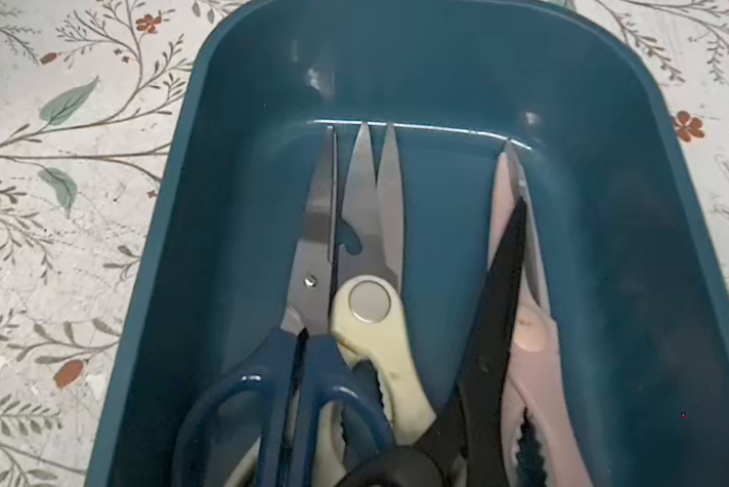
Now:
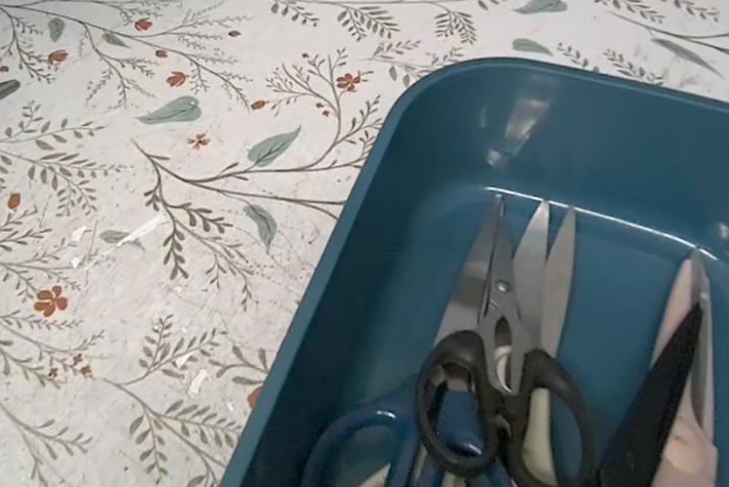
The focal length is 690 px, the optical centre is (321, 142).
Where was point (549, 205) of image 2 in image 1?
[369, 126]
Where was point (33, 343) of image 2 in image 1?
out of view
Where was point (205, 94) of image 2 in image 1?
out of view
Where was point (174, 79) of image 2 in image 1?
out of view
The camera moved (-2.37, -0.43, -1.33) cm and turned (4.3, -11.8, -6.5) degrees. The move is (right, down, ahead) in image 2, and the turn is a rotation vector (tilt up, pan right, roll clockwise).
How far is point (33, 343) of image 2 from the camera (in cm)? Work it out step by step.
Match in image 1: out of view, so can't triangulate
Depth: about 28.9 cm
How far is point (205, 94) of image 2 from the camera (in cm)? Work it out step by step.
Match in image 1: out of view, so can't triangulate
Depth: about 38.6 cm
